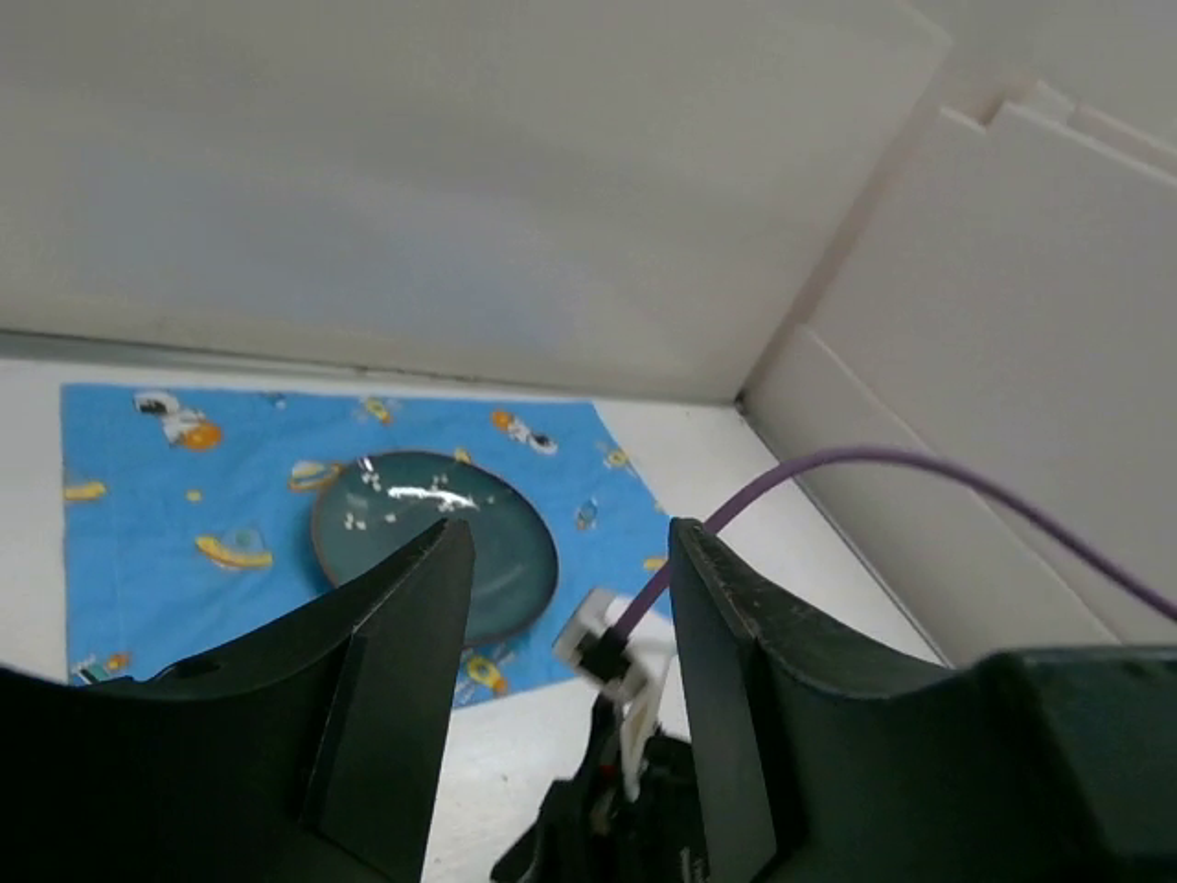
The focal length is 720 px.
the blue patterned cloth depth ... 21.8 inches
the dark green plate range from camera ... 24.8 inches
